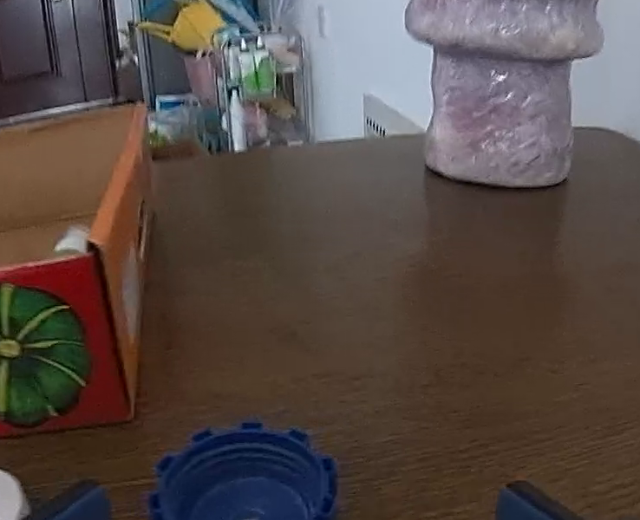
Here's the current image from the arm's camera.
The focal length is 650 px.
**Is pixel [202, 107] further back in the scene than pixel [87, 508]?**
yes

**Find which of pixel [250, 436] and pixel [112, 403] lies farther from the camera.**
pixel [112, 403]

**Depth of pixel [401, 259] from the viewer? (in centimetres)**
approx. 33.6 centimeters

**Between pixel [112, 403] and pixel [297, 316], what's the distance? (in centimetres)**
approx. 9.8 centimeters

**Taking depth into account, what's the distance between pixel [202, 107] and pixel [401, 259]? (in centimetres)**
approx. 230.9 centimeters

